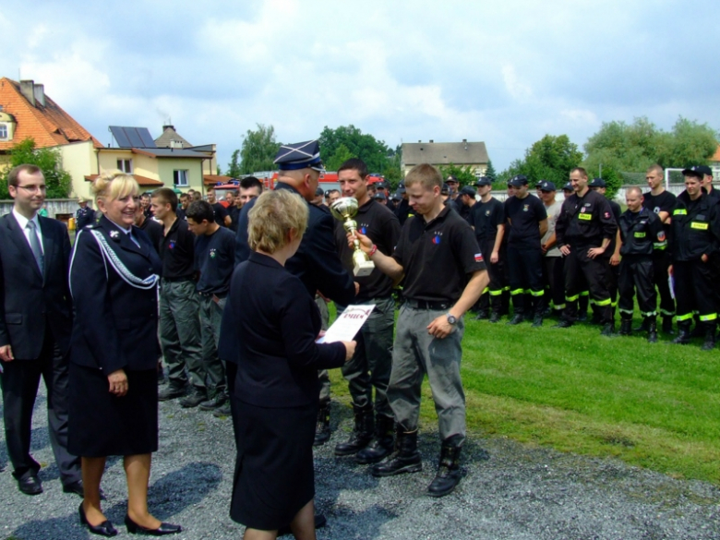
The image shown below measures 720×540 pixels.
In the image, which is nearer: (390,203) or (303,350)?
(303,350)

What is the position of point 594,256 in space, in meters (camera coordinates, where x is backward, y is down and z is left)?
(-9.51, -0.21, -3.49)

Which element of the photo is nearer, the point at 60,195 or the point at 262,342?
the point at 262,342

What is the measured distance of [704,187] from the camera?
8289 mm

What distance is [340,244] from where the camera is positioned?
545 cm

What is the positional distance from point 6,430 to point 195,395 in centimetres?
229

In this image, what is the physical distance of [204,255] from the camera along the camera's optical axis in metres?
6.57

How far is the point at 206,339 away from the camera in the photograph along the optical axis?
21.9 ft

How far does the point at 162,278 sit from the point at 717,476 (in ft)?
18.4

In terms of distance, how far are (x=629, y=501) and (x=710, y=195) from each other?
18.1 feet

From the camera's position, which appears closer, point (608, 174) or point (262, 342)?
point (262, 342)

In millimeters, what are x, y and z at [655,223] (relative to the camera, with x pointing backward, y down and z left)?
(-8898, -645, -4133)

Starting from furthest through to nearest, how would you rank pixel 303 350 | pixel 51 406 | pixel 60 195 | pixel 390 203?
pixel 60 195, pixel 390 203, pixel 51 406, pixel 303 350

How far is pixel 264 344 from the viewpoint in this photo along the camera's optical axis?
2932mm

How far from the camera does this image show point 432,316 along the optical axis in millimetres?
4504

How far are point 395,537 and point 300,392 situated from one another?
1.37 metres

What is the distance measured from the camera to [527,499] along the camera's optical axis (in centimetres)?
415

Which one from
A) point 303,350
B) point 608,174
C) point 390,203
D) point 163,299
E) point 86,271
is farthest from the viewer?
point 608,174

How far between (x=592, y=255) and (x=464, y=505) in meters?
6.28

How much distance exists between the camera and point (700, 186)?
26.8ft

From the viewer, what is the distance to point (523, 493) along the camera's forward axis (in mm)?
4242

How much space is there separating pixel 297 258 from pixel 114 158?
5270 centimetres

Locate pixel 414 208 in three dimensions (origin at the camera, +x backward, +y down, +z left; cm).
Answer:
(-459, -45, -40)
